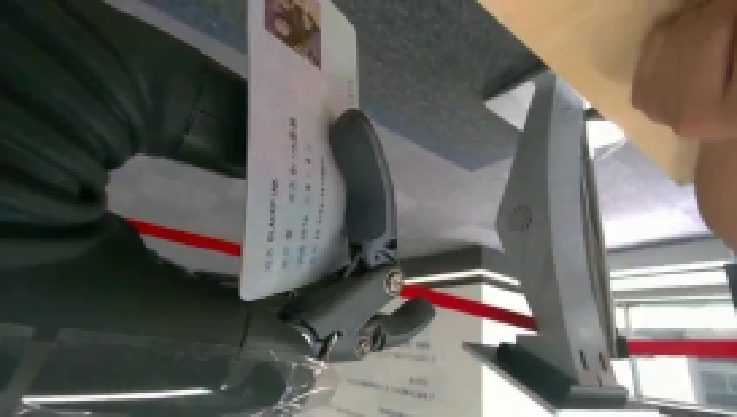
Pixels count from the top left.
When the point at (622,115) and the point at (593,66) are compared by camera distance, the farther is the point at (622,115).
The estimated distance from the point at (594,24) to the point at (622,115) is 11.9 cm.
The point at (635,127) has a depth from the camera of 34.4 cm.
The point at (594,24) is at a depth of 24.9 cm.
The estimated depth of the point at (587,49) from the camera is 26.7 cm.
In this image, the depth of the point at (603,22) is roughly 24.7 cm.
